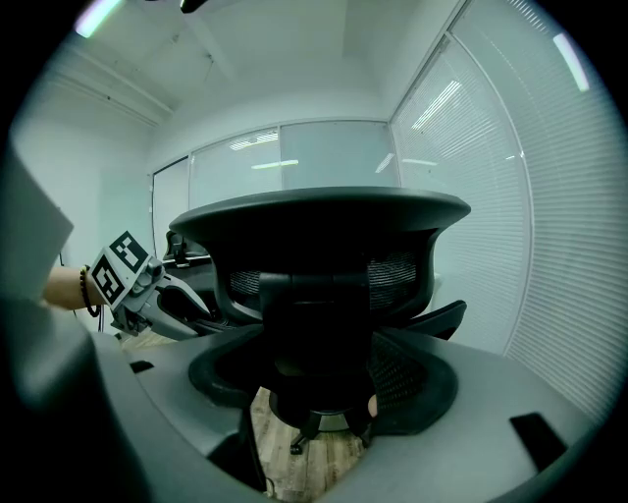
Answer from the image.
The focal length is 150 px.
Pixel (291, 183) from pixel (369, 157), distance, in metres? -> 0.89 meters
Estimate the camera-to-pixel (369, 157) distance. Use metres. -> 1.41 meters
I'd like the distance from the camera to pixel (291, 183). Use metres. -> 1.46 meters
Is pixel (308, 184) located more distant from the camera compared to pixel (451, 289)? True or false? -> true
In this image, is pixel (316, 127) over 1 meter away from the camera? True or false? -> true
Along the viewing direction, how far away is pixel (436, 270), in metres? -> 1.00 meters
